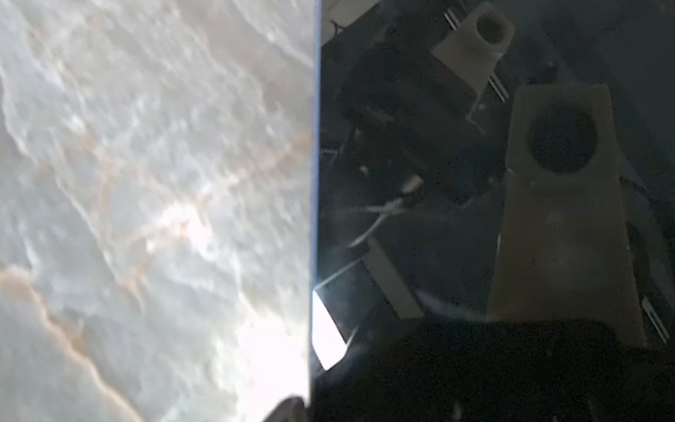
Tell me how much more distant the surface at 0,275 is than the surface at 667,243. No need to be exact.
5 centimeters.
Tell me how much more distant the surface at 91,403 is than the surface at 482,206.
[A] 3 centimeters
[B] 10 centimeters
[C] 6 centimeters
[A]
Tell me how much more distant the surface at 46,179 is than the surface at 384,269. No need to be exact.
3 centimeters.
Checking: how far is the surface at 216,159 from my camera right now?
[A] 12 centimeters
[B] 23 centimeters
[C] 6 centimeters
[A]
Now find how far the surface at 482,206 is from the surface at 46,179.
[A] 8 centimeters
[B] 17 centimeters
[C] 38 centimeters
[A]
The surface at 216,159 and the surface at 384,269: distance?
[A] 4 centimeters
[B] 8 centimeters
[A]
how far between the surface at 91,403 and the surface at 667,243
[A] 10 centimeters
[B] 2 centimeters
[C] 1 centimeter
[D] 5 centimeters
[A]
